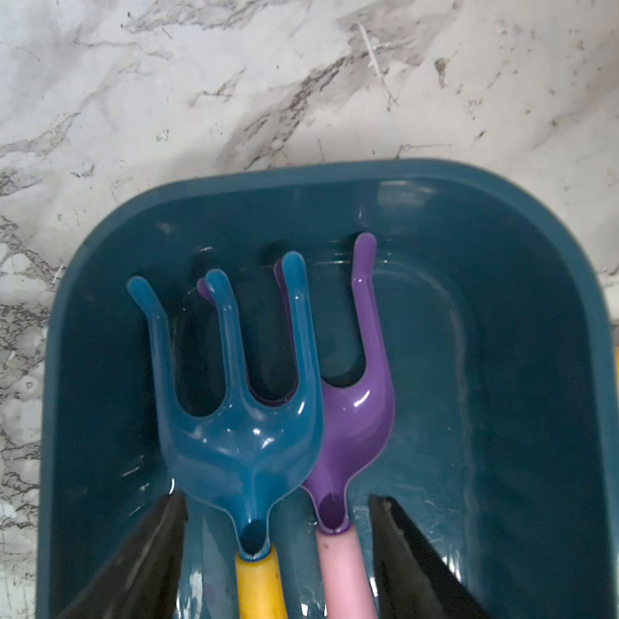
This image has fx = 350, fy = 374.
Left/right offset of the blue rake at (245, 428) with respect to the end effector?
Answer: 1.0 cm to the left.
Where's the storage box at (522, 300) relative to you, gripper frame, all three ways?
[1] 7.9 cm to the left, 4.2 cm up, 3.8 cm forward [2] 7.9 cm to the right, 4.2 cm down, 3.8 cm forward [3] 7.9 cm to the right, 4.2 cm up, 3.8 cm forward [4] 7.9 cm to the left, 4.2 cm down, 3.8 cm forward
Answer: [3]
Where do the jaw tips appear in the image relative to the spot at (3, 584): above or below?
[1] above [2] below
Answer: [1]
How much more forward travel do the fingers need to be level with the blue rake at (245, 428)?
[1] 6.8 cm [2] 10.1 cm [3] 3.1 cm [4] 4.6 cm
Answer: [3]
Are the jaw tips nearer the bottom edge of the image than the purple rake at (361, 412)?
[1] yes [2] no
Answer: [1]
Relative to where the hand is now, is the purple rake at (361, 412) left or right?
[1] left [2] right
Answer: [2]
